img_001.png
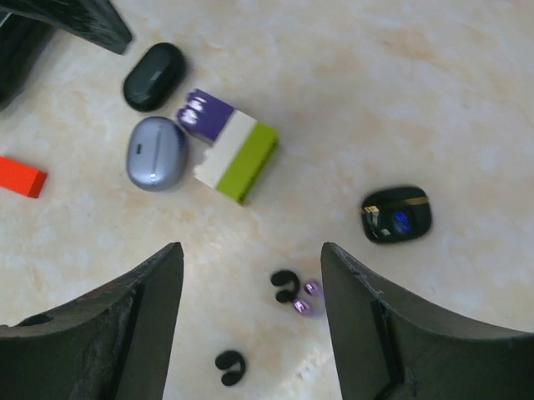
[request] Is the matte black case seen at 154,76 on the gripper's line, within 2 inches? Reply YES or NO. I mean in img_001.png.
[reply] NO
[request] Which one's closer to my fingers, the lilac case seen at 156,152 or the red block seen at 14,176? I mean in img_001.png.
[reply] The lilac case
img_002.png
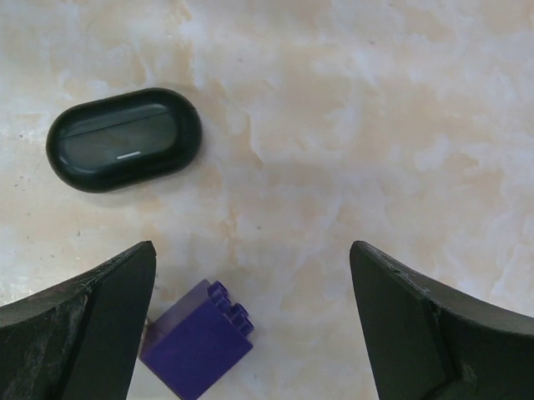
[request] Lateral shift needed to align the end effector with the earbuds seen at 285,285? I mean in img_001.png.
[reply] Right by 0.9 inches
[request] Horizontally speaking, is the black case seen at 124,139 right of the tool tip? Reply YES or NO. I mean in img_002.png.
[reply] NO
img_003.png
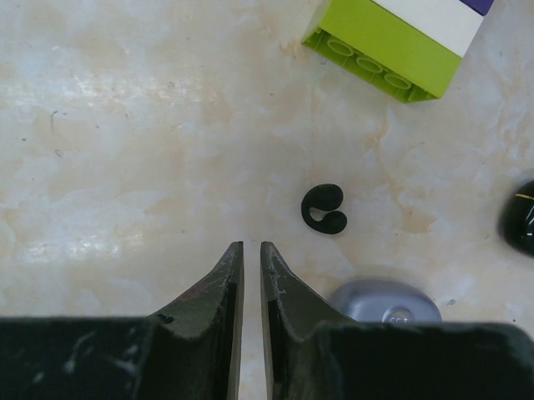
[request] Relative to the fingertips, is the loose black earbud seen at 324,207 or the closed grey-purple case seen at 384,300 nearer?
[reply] The loose black earbud
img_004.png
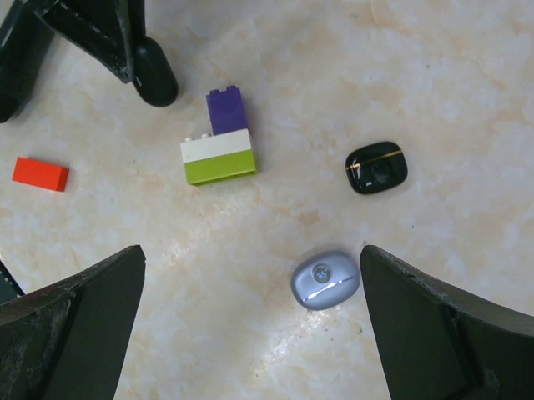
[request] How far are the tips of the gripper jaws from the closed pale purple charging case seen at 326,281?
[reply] 7.4 inches
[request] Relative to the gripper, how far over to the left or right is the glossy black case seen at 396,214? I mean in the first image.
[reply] Right by 4.2 inches
